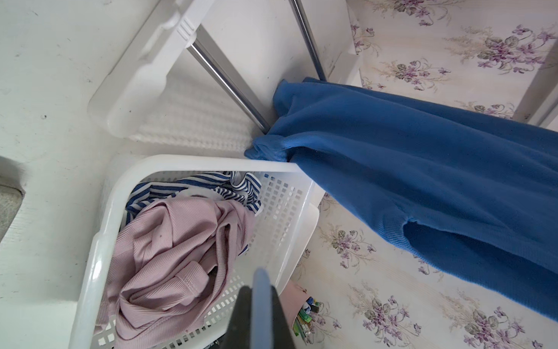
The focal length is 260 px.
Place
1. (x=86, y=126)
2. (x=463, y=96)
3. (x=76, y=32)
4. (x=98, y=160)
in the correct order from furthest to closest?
(x=463, y=96) > (x=98, y=160) > (x=86, y=126) > (x=76, y=32)

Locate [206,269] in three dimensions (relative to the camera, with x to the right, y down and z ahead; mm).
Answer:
(-91, 109, 320)

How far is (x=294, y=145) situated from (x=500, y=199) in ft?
0.75

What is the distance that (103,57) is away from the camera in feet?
0.73

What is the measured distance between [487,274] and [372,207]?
0.345 feet

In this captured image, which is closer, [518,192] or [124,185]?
[124,185]

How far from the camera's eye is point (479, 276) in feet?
0.81

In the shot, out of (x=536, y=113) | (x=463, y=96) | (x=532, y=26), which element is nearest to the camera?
(x=532, y=26)

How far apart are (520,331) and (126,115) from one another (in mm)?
918

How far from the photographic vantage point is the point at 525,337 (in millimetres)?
667

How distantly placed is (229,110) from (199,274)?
0.21 metres

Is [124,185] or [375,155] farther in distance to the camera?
[375,155]

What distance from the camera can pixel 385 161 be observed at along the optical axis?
31.7cm

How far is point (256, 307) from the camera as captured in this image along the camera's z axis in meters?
0.08

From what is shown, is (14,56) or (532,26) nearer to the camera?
(14,56)

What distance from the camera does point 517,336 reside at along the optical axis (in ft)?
2.21

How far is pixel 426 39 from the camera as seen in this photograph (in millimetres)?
574

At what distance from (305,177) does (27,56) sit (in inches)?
14.89

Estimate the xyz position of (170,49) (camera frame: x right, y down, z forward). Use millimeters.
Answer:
(-104, -112, 229)

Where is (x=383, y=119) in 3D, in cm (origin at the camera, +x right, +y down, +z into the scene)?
(13.8, -7.0, 34.9)

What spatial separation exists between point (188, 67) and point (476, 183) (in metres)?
0.34

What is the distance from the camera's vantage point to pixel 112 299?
25.8cm

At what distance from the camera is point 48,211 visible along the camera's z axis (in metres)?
0.24
